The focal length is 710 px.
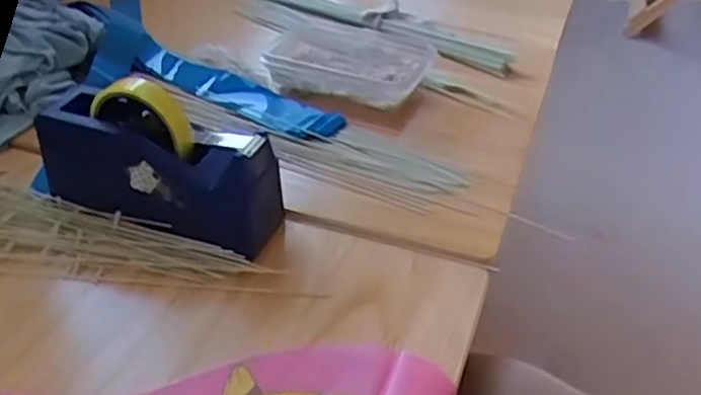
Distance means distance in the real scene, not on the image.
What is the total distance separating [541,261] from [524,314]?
12.8cm

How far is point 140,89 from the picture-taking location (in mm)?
566

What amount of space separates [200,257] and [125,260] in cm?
6.2

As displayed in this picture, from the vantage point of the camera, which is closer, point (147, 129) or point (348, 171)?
point (147, 129)

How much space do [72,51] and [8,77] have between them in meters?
0.085

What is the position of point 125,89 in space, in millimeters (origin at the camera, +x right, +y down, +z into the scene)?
(-180, -86, 568)

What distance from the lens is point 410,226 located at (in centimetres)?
62.9

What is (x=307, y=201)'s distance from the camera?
0.643 meters

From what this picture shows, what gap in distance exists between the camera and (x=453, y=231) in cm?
62.8

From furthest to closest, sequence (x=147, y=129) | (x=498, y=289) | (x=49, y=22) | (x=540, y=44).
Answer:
(x=498, y=289) → (x=540, y=44) → (x=49, y=22) → (x=147, y=129)

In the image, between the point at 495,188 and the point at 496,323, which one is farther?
the point at 496,323

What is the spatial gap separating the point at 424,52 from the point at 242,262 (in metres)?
0.406

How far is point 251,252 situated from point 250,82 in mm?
285

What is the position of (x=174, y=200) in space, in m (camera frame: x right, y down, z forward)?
(-0.144, 0.002, 0.583)

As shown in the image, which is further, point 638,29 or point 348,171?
point 638,29

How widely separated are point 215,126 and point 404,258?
0.883 feet

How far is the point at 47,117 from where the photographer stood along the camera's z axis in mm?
590

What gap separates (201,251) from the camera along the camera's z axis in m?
0.586

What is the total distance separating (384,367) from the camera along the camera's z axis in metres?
0.502

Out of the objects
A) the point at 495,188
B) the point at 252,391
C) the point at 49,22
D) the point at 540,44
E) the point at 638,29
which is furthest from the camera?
the point at 638,29

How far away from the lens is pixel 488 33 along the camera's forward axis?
929 millimetres

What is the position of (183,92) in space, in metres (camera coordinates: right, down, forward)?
(-0.184, -0.116, 0.786)

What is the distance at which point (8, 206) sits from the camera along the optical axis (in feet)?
2.059
